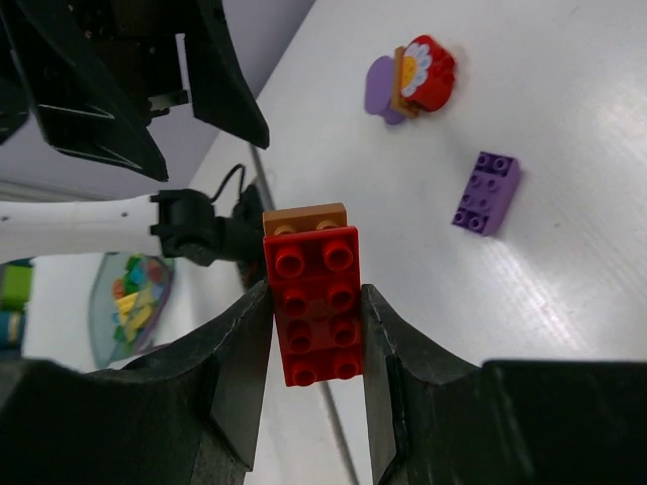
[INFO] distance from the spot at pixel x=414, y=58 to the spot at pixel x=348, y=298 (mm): 308
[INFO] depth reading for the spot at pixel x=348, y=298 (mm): 139
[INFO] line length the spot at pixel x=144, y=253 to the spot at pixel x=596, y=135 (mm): 478
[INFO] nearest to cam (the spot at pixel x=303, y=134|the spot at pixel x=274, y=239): spot at pixel x=274, y=239
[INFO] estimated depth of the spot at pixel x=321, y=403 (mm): 433
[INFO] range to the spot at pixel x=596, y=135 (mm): 268
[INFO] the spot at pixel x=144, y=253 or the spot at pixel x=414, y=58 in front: spot at pixel x=414, y=58
